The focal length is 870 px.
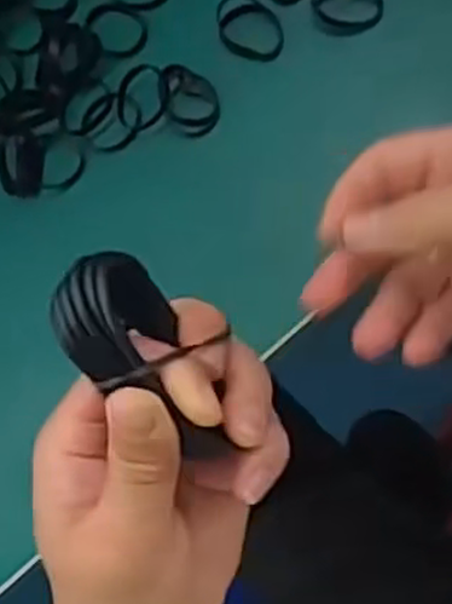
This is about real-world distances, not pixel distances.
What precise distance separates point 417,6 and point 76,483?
0.244m

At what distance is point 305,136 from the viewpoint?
381 millimetres

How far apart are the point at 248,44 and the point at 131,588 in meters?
0.238

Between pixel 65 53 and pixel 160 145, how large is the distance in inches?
2.22

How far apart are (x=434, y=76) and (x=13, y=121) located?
18.3cm

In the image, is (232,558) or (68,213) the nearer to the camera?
(232,558)

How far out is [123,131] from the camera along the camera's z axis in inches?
15.47

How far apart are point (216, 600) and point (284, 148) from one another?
19.4cm

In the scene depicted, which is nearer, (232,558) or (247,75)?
(232,558)

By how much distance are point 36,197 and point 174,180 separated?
0.064 metres

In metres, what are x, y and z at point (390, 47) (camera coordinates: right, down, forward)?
(0.070, -0.106, 0.376)

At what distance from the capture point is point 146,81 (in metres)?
0.389

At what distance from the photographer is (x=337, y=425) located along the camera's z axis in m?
0.979

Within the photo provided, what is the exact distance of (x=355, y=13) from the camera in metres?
0.378

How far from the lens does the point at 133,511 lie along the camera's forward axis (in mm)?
254

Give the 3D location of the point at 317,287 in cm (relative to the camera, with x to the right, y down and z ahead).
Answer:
(3.5, -0.5, 33.0)

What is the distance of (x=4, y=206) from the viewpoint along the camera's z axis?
1.315ft

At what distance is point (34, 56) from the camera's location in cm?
40.6

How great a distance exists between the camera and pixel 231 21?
38.5cm

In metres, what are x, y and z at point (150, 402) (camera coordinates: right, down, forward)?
(-0.021, 0.028, 0.242)
